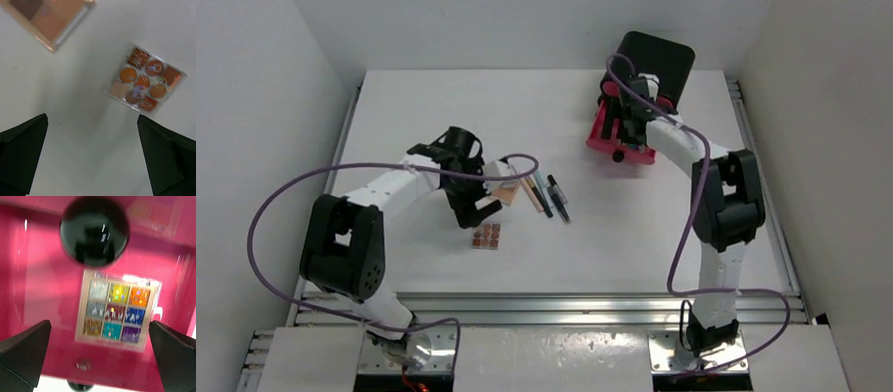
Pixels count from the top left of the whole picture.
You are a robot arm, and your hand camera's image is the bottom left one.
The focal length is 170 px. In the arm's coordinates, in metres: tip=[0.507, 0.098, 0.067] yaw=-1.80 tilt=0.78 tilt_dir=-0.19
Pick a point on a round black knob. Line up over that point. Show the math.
Round black knob: pixel (93, 229)
Going straight down, the gripper lands at: (100, 320)
Gap right in the picture ≈ 0.000 m
Gap up in the picture ≈ 0.056 m
Picture right, in the arm's axes = (cos(yaw), sin(yaw)) = (cos(-1.80), sin(-1.80)) = (-0.227, -0.974)
Picture up, in the arm's axes = (-sin(yaw), cos(yaw)) = (0.974, -0.227)
Move = gap right × picture right + gap up × picture up = 0.000 × (-0.227, -0.974) + 0.056 × (0.974, -0.227) = (0.055, -0.013) m
Goal = tip + move = (0.507, 0.098) + (0.055, -0.013) = (0.562, 0.085) m
Distance to move = √(0.055² + (-0.013)²) = 0.057 m
Already lined up (within 0.02 m)? 0.057 ≥ 0.02, so no
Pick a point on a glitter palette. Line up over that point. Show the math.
Glitter palette: pixel (116, 312)
Going straight down, the gripper lands at: (100, 320)
Gap right in the picture ≈ 0.015 m
Gap up in the picture ≈ 0.009 m
Picture right, in the arm's axes = (cos(yaw), sin(yaw)) = (cos(-1.80), sin(-1.80)) = (-0.227, -0.974)
Picture up, in the arm's axes = (-sin(yaw), cos(yaw)) = (0.974, -0.227)
Move = gap right × picture right + gap up × picture up = 0.015 × (-0.227, -0.974) + 0.009 × (0.974, -0.227) = (0.005, -0.017) m
Goal = tip + move = (0.507, 0.098) + (0.005, -0.017) = (0.512, 0.081) m
Distance to move = √(0.005² + (-0.017)²) = 0.018 m
Already lined up (within 0.02 m)? 0.018 < 0.02, so yes
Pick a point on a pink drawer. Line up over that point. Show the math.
Pink drawer: pixel (28, 280)
Going straight down, the gripper lands at: (100, 320)
Gap right in the picture ≈ -0.068 m
Gap up in the picture ≈ 0.039 m
Picture right, in the arm's axes = (cos(yaw), sin(yaw)) = (cos(-1.80), sin(-1.80)) = (-0.227, -0.974)
Picture up, in the arm's axes = (-sin(yaw), cos(yaw)) = (0.974, -0.227)
Move = gap right × picture right + gap up × picture up = -0.068 × (-0.227, -0.974) + 0.039 × (0.974, -0.227) = (0.053, 0.057) m
Goal = tip + move = (0.507, 0.098) + (0.053, 0.057) = (0.560, 0.155) m
Distance to move = √(0.053² + 0.057²) = 0.078 m
Already lined up (within 0.02 m)? 0.078 ≥ 0.02, so no
